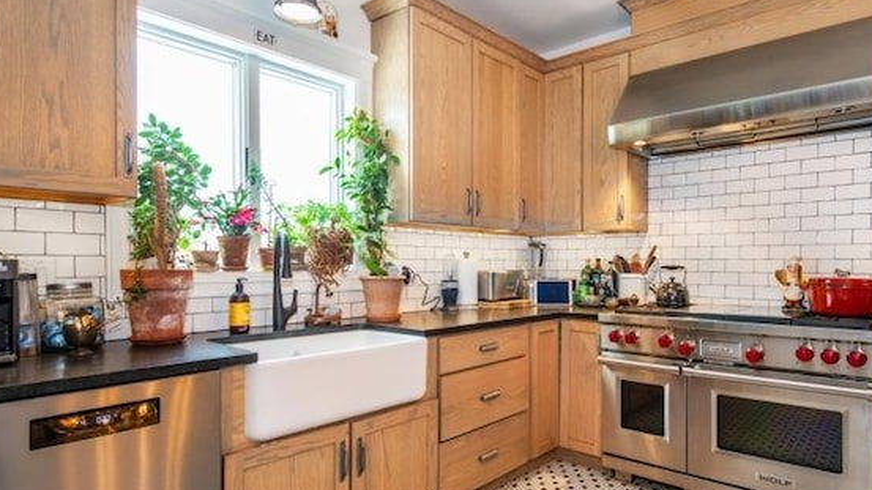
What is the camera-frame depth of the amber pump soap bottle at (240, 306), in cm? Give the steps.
Opposite edges: (239, 277), (239, 334)
True size parallel to the image plane ≈ 23.0 cm
Size in pixels = 334 − 277 = 57 px
Focal length ≈ 540 px
Distance from the camera = focal length × true size ÷ size in pixels = 540 × 23.0 ÷ 57 = 217.9 cm
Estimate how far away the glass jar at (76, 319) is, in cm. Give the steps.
Opposite edges: (78, 280), (78, 350)
True size parallel to the image plane ≈ 22.2 cm
Size in pixels = 350 − 280 = 70 px
Distance from the camera = focal length × true size ÷ size in pixels = 540 × 22.2 ÷ 70 = 171.3 cm
